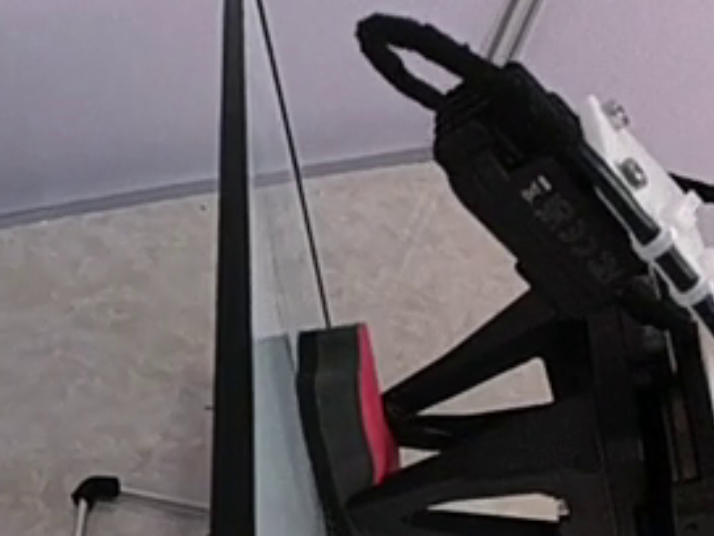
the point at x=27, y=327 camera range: 53.1 centimeters.
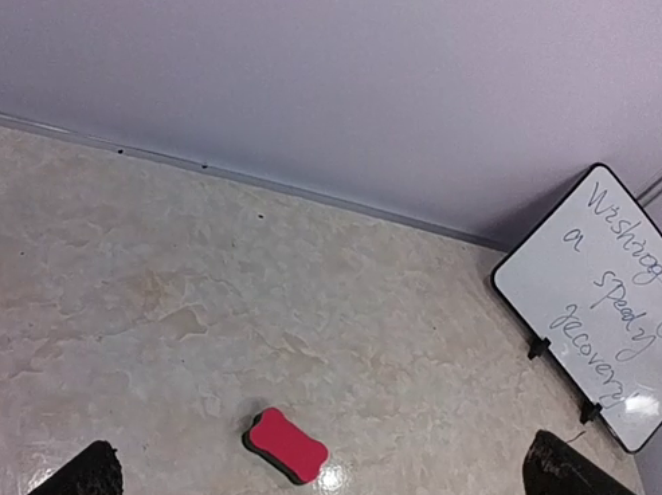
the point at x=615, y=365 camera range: 65.7 centimeters.
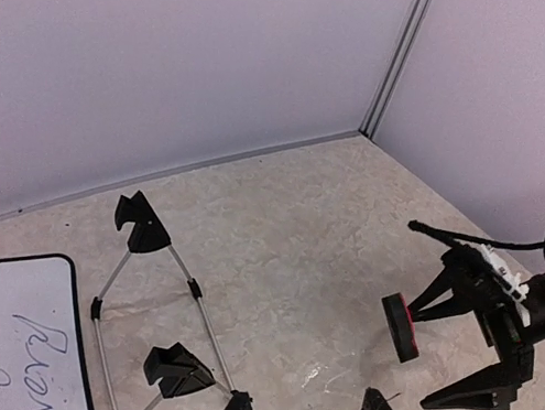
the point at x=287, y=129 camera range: 78.3 centimeters.
